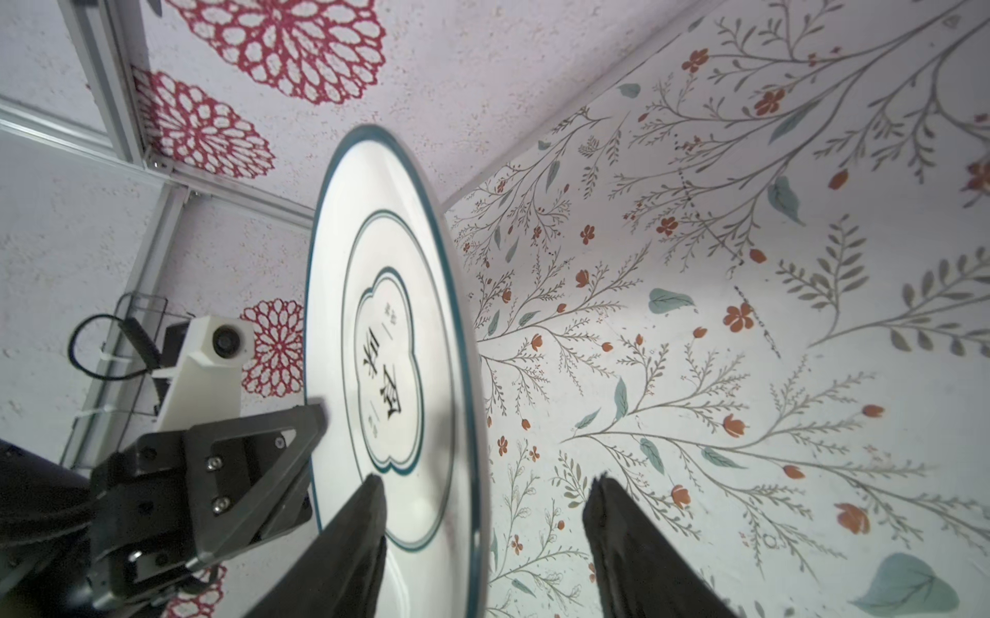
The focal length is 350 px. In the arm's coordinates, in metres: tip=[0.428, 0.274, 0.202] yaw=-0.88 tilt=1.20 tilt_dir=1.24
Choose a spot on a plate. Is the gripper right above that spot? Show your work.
Plate: at (390, 361)
Where the gripper would land: (747, 486)
Gap right in the picture ≈ -0.038 m
Gap up in the picture ≈ 0.042 m
Picture right, in the arm's axes = (cos(yaw), sin(yaw)) = (cos(-0.88), sin(-0.88)) = (0.637, -0.771)
Picture up, in the arm's axes = (-sin(yaw), cos(yaw)) = (0.771, 0.637)
Move = gap right * picture right + gap up * picture up = -0.038 * (0.637, -0.771) + 0.042 * (0.771, 0.637) = (0.008, 0.056) m
New position = tip + move = (0.428, 0.274) + (0.008, 0.056) = (0.436, 0.330) m
Length of the move = sqrt(0.008^2 + 0.056^2) = 0.057 m
Lined up (within 0.02 m)? 0.057 >= 0.02, so no
